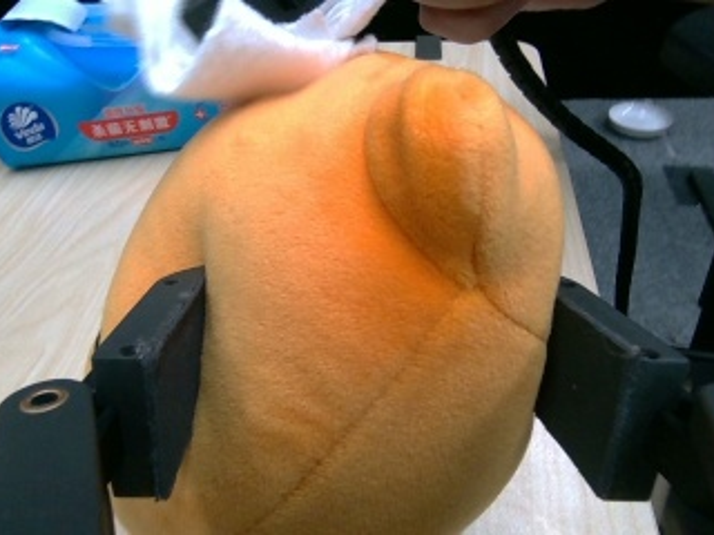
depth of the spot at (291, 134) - 0.083 metres
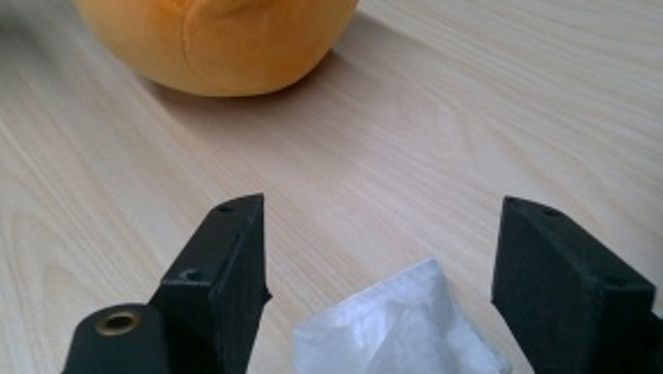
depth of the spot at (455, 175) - 0.214 metres
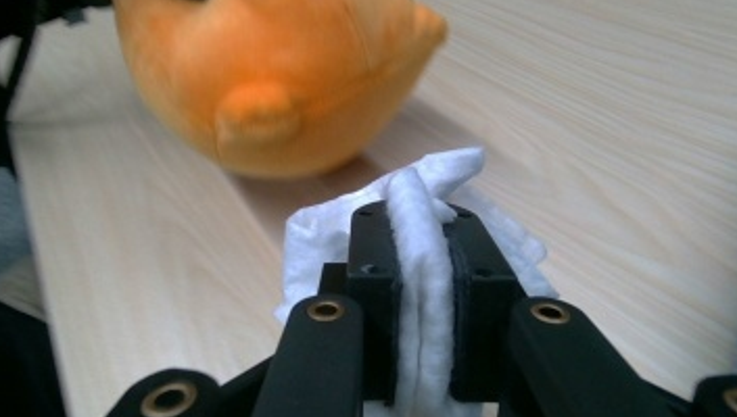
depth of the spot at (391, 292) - 0.073 metres
